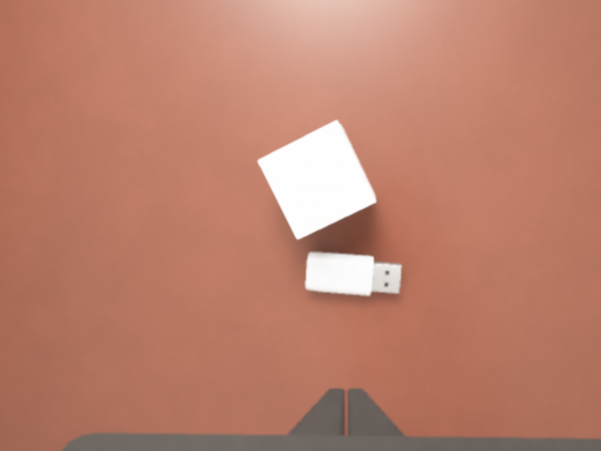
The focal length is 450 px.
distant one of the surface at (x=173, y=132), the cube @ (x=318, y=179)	The surface at (x=173, y=132)
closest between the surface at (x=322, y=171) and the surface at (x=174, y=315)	The surface at (x=322, y=171)
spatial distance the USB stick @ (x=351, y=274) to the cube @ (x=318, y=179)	4.8 centimeters
